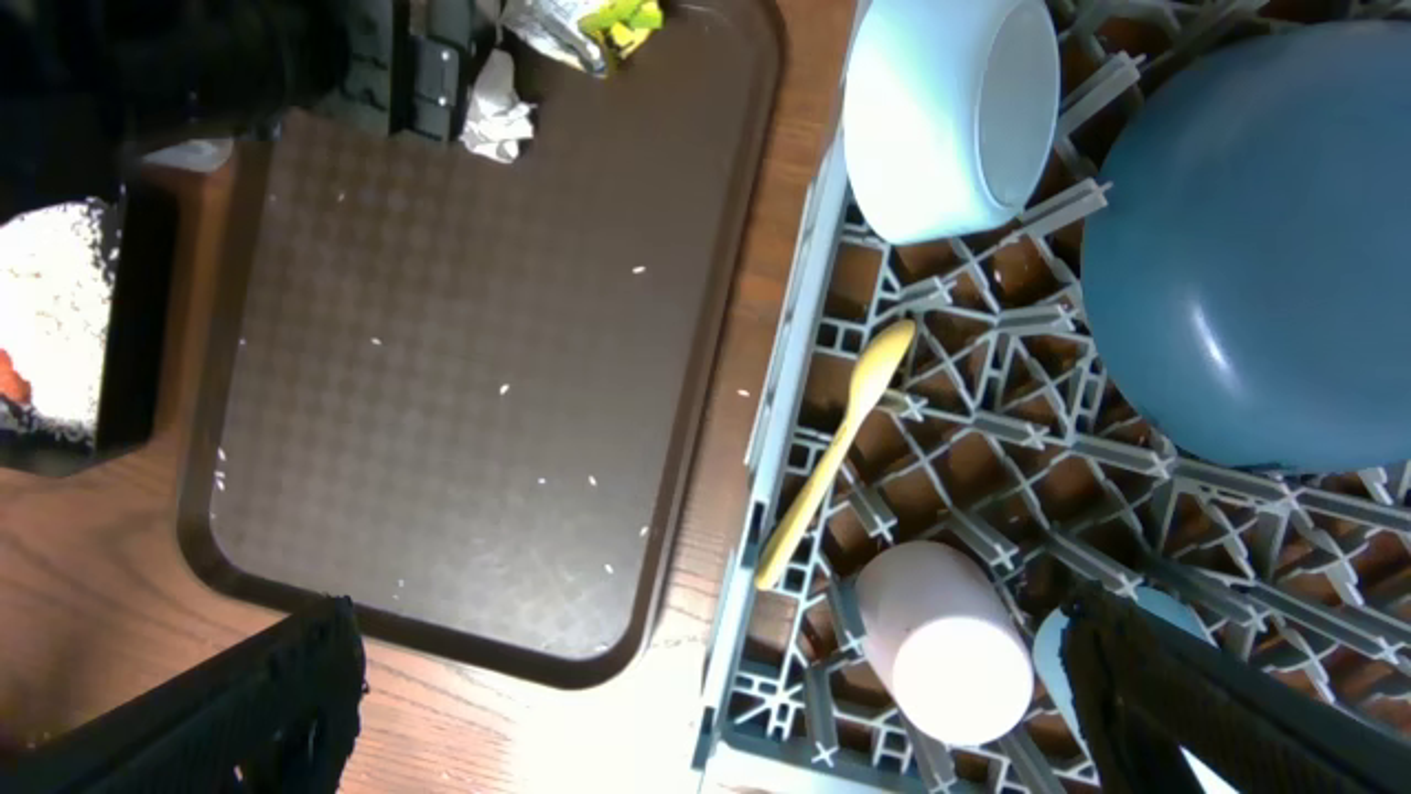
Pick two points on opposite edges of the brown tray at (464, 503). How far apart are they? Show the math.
Physical size ≈ 28.9 cm
Opposite edges: (248, 251), (713, 356)
Size in the image = √((713 − 248)² + (356 − 251)²) = 477 px
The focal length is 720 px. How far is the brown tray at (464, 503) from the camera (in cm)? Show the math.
Distance from the camera = focal length × physical size / size in the image = 720 × 28.9 / 477 = 43.6 cm
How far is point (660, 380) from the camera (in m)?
0.408
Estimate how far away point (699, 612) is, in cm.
41.5
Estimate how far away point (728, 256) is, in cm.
39.2
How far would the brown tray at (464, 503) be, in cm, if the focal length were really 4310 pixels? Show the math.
Distance from the camera = focal length × physical size / size in the image = 4310 × 28.9 / 477 = 261.1 cm
